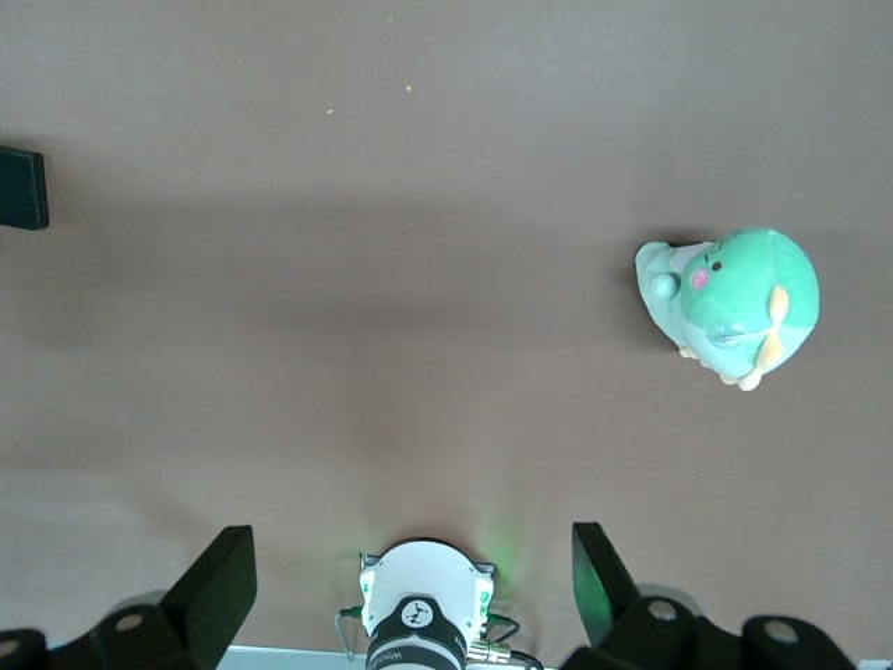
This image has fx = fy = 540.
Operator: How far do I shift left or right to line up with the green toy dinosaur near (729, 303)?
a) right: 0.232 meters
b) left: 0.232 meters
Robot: a
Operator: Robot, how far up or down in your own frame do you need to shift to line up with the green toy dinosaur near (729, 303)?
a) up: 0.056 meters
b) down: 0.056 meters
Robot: a
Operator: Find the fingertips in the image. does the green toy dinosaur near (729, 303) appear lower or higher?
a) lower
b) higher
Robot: b
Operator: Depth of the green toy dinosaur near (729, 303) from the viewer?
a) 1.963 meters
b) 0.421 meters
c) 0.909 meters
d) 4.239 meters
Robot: b
